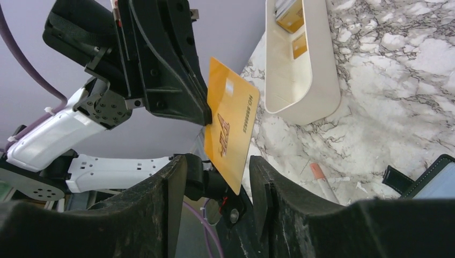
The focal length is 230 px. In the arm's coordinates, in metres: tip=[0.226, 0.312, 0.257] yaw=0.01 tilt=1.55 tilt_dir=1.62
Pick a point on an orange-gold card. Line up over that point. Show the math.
Orange-gold card: pixel (233, 98)
Going straight down, the gripper lands at: (236, 165)
Gap right in the image ≈ 0.025 m
Gap up in the image ≈ 0.031 m
Image right, in the arm's axes = (cos(yaw), sin(yaw)) = (cos(0.01), sin(0.01)) = (1.000, 0.010)
Image up, in the arm's axes = (-sin(yaw), cos(yaw)) = (-0.010, 1.000)
Move = gap right × image right + gap up × image up = 0.025 × (1.000, 0.010) + 0.031 × (-0.010, 1.000) = (0.025, 0.031) m
Goal = tip + move = (0.226, 0.312) + (0.025, 0.031) = (0.251, 0.343) m
Length of the move = √(0.025² + 0.031²) = 0.040 m
Lined up already (within 0.02 m)? 0.040 ≥ 0.02, so no
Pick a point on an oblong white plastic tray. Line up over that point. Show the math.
Oblong white plastic tray: pixel (303, 103)
Going straight down, the gripper lands at: (236, 165)
Gap right in the image ≈ -0.029 m (as if seen from straight overhead; perspective puts the point's pixel right of the landing spot)
Gap up in the image ≈ 0.168 m
Image right, in the arm's axes = (cos(yaw), sin(yaw)) = (cos(0.01), sin(0.01)) = (1.000, 0.010)
Image up, in the arm's axes = (-sin(yaw), cos(yaw)) = (-0.010, 1.000)
Move = gap right × image right + gap up × image up = -0.029 × (1.000, 0.010) + 0.168 × (-0.010, 1.000) = (-0.031, 0.168) m
Goal = tip + move = (0.226, 0.312) + (-0.031, 0.168) = (0.195, 0.480) m
Length of the move = √((-0.031)² + 0.168²) = 0.171 m
Lined up already (within 0.02 m)? 0.171 ≥ 0.02, so no
